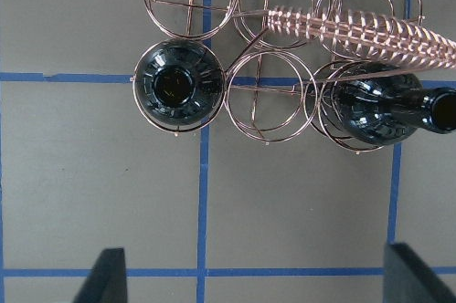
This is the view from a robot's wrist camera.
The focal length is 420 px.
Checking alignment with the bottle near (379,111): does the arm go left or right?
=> Right.
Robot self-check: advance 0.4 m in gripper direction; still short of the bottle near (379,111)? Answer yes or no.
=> No.
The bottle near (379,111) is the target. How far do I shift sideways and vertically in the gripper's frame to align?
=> Right: 0.112 m, then up: 0.032 m.
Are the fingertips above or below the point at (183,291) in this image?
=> Above.
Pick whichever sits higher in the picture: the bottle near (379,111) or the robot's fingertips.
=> The bottle near (379,111).
